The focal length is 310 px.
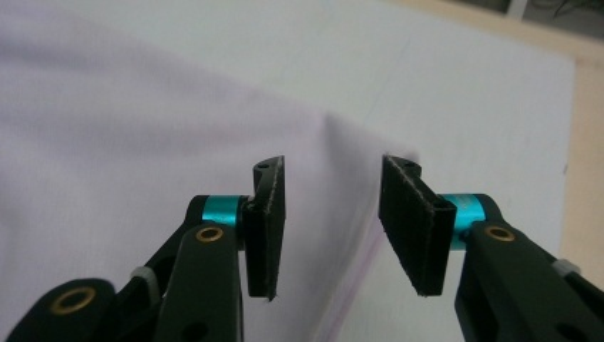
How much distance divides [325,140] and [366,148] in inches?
0.98

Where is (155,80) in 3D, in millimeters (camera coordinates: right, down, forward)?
(-100, -62, 211)

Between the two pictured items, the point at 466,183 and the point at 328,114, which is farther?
the point at 328,114

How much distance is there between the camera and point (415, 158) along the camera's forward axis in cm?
17.9

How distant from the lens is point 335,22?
0.820 feet

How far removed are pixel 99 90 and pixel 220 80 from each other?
8.0 centimetres

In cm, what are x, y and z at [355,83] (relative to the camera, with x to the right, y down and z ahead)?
(3.7, -6.0, 21.2)

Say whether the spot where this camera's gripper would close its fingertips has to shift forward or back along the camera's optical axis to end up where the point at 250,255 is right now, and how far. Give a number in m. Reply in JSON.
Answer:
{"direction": "back", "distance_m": 0.036}

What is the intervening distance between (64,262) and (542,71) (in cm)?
31.7

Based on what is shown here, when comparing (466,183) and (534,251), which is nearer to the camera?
(534,251)

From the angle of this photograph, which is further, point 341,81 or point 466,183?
point 341,81

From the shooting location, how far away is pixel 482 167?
17.7 cm

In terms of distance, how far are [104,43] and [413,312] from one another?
0.271m

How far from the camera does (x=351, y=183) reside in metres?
0.170

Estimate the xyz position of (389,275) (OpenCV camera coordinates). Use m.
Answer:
(0.041, 0.049, 0.144)

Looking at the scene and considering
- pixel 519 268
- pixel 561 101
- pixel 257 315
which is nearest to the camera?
pixel 519 268

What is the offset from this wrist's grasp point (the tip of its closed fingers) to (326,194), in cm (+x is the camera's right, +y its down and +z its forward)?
(0.5, 0.6, 5.3)

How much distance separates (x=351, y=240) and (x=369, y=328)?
0.039 m

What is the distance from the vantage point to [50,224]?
0.154 metres

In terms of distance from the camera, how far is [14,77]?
0.691 feet

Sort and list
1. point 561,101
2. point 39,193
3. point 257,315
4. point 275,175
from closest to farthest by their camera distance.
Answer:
point 275,175 → point 257,315 → point 39,193 → point 561,101

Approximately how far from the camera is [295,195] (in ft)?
0.541

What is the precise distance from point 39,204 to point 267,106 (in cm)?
13.5

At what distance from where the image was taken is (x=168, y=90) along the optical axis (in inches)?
8.11

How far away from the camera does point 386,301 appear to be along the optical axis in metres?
0.138

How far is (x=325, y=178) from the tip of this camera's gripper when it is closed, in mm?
59

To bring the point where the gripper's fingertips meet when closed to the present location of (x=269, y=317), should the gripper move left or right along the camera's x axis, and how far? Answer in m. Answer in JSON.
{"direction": "left", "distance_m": 0.023}
